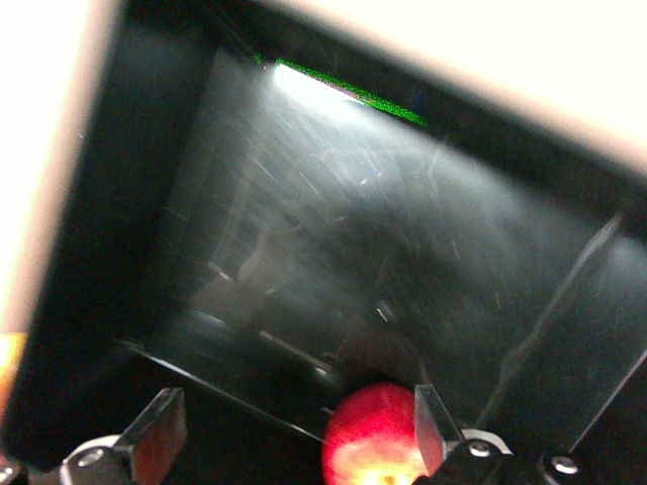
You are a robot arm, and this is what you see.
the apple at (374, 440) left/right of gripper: Right.
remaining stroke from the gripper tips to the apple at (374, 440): 5.0 centimetres.
